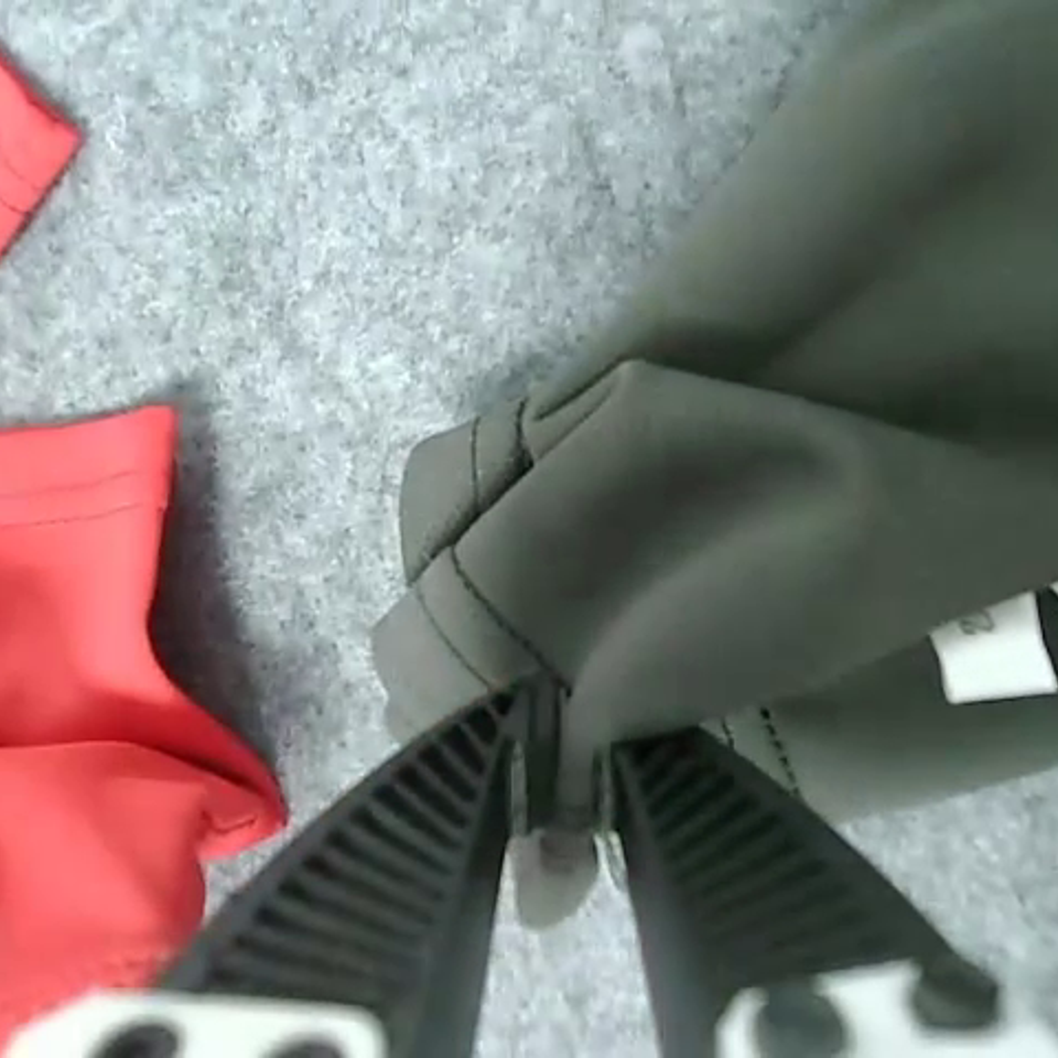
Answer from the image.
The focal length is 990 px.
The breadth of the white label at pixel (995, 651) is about 1.4 centimetres.
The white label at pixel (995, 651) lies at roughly 13.6 centimetres from the camera.
